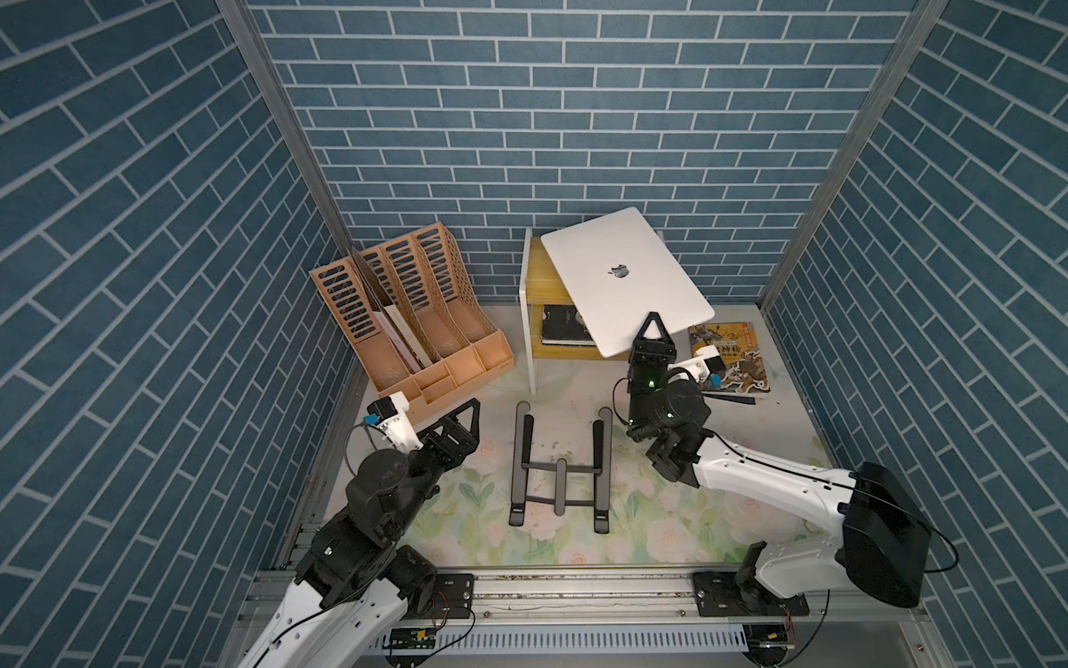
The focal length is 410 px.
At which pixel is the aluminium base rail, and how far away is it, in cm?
(624, 603), 74.6 cm
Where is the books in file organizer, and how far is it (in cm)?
(414, 359), 93.8 cm
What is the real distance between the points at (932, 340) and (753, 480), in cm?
49.8
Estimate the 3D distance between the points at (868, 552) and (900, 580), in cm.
3.5
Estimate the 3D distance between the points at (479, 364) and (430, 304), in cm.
28.4
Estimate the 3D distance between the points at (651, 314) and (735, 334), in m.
0.554
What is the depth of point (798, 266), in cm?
111.8
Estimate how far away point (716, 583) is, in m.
0.762
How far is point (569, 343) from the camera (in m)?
0.911
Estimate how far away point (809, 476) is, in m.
0.480
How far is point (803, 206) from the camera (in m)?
1.028
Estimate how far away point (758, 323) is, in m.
1.221
